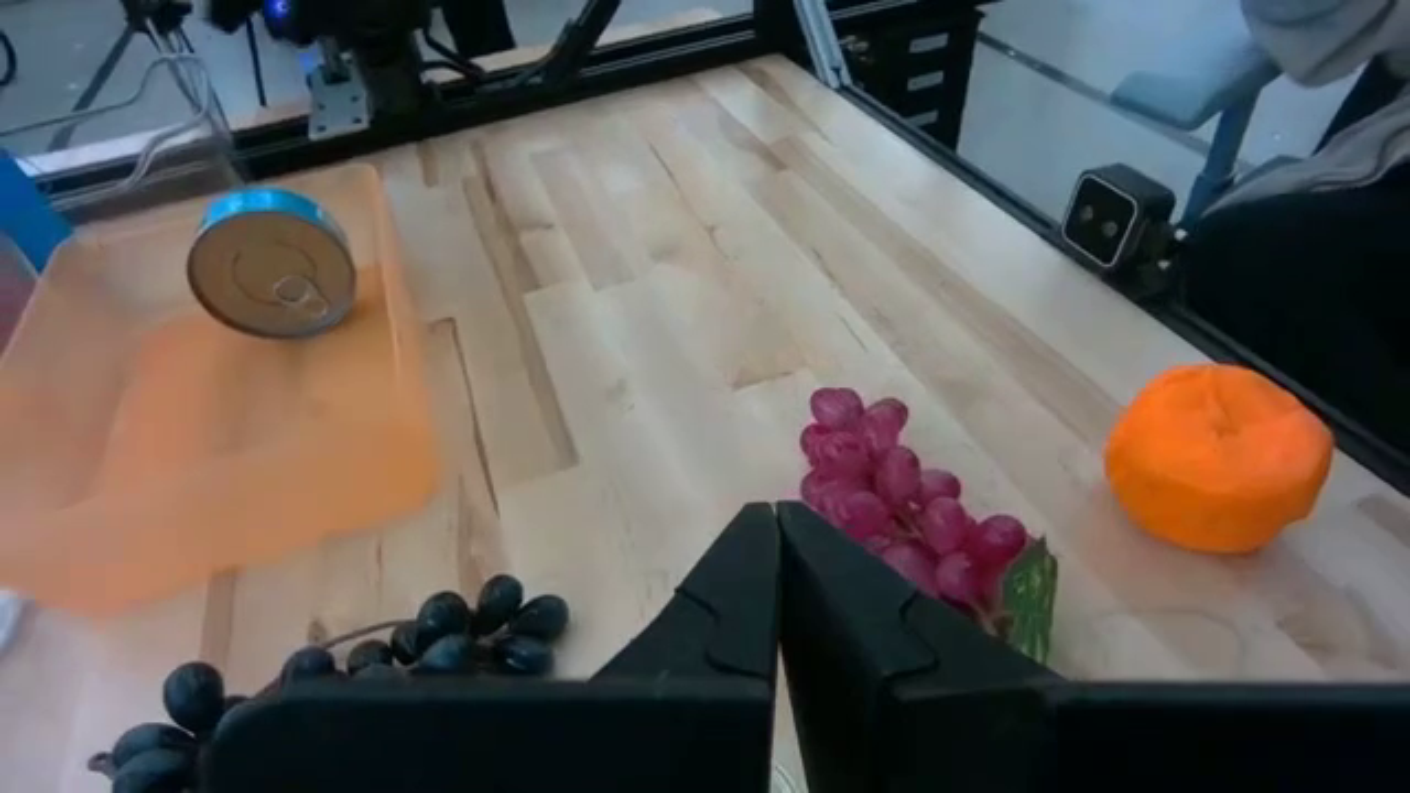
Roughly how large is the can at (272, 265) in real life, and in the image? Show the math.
Actual span: about 9.0 cm
Edge pixels: (272, 188), (272, 338)
Span in pixels = 338 - 188 = 150 px
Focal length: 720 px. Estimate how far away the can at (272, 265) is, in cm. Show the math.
Distance = focal length * actual span / span in pixels = 720 * 9.0 / 150 = 43.2 cm
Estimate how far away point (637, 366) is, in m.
0.401
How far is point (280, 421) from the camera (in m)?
0.393
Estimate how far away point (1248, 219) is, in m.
0.378
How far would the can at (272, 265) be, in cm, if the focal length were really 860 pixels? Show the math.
Distance = focal length * actual span / span in pixels = 860 * 9.0 / 150 = 51.6 cm
